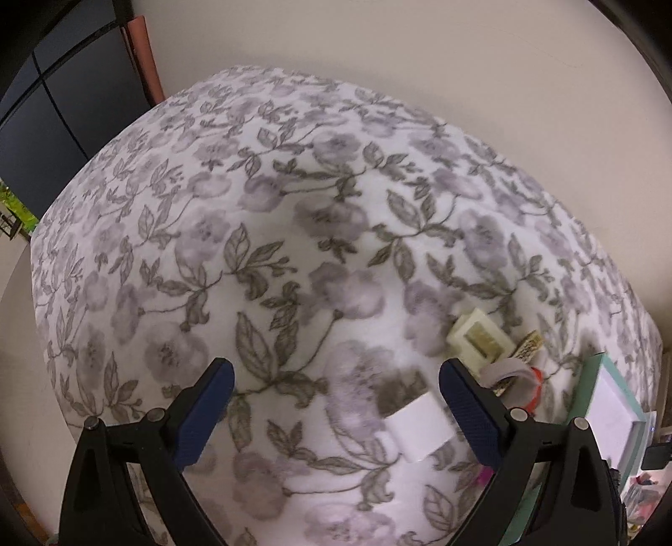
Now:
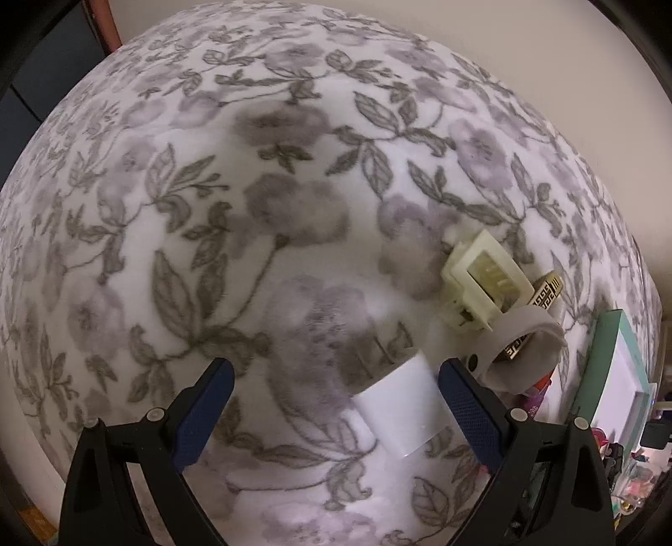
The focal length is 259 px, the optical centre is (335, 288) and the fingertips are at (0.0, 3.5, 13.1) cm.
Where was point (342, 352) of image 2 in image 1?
[378, 391]
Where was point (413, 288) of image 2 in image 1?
[427, 349]
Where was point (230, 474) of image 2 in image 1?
[287, 480]
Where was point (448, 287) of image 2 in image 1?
[451, 348]
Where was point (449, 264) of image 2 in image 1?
[453, 331]
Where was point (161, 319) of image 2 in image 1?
[243, 363]
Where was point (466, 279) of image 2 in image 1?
[463, 342]
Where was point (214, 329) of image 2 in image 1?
[288, 374]
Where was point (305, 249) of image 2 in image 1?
[354, 321]
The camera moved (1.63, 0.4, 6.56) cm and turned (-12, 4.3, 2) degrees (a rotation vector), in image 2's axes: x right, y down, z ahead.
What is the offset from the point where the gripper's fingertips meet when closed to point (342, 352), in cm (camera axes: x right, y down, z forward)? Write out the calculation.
Match in image 1: (378, 391)
Lens distortion: too large to triangulate
Depth by eye ~ 13.1 cm
Right of the camera = (x - centre x) * depth / focal length = (342 - 335) * 13.1 / 259 = 0.4 cm
Down from the camera = (y - centre y) * depth / focal length = (352 - 288) * 13.1 / 259 = 3.2 cm
From the fingertips = (right, down, depth) - fingertips = (0.4, 3.2, 13.1) - (0.0, 3.5, 13.1) = (0.4, -0.3, 0.0) cm
Between the fingers? yes
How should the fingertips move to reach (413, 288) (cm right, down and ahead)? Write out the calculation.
Match in image 1: (427, 349)
Lens distortion: small
With the camera's turn undone = (427, 349) rotated by (12, -4.3, -2) degrees = (405, 290)
Parallax in x = 405 - 413 = -8 px, too small to triangulate
Depth by eye ~ 14.1 cm
Right of the camera ~ 4.4 cm
Down from the camera ~ 0.0 cm
From the fingertips = (right, down, depth) - fingertips = (4.4, 0.0, 14.1) - (0.0, 3.5, 13.1) = (4.4, -3.5, 1.0) cm
Between the fingers? no
